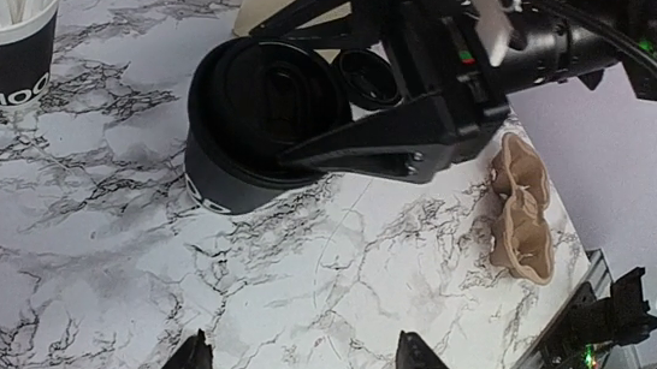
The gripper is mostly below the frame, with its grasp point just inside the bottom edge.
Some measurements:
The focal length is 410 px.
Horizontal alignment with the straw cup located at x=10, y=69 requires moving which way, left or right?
The answer is left.

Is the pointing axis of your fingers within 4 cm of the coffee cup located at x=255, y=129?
Yes.

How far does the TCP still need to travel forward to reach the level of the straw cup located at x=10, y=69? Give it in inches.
Approx. 6.3 in.

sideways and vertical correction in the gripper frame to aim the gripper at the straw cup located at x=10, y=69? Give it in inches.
Go 7.7 in to the left and 1.6 in up.

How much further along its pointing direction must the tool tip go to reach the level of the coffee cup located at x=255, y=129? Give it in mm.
Still 108 mm.

